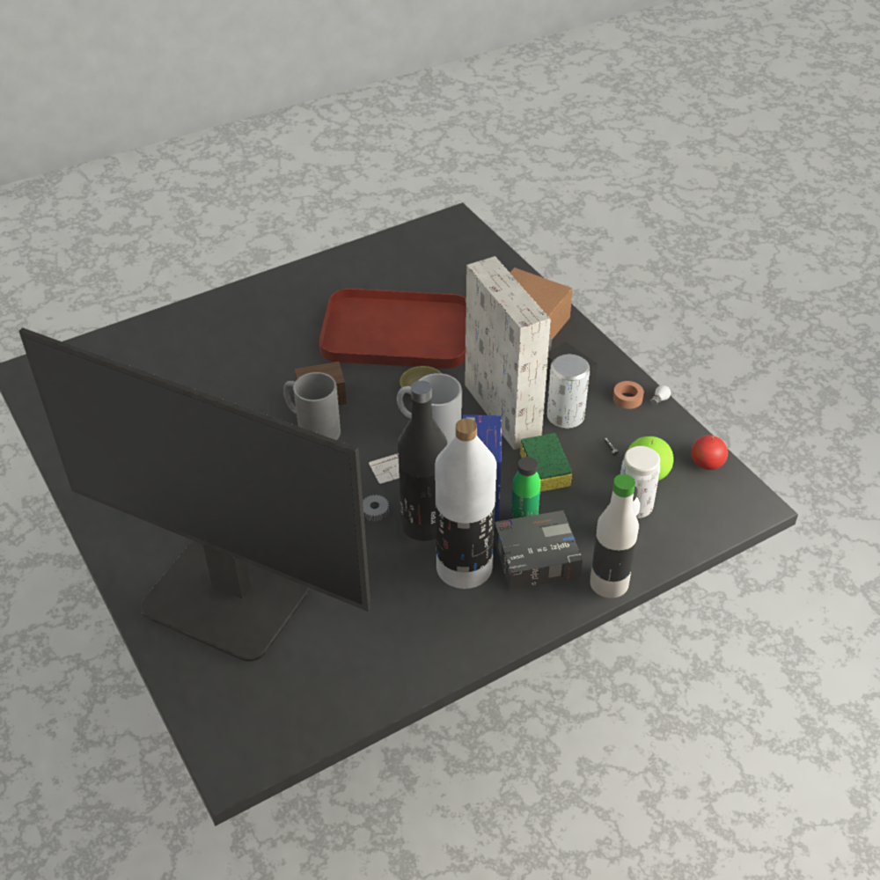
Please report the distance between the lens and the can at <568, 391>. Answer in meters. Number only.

2.04

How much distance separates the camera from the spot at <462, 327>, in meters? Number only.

2.30

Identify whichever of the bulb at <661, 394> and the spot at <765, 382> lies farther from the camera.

spot at <765, 382>

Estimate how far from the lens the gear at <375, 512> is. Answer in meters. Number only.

1.95

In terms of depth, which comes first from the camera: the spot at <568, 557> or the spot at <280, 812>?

spot at <568, 557>

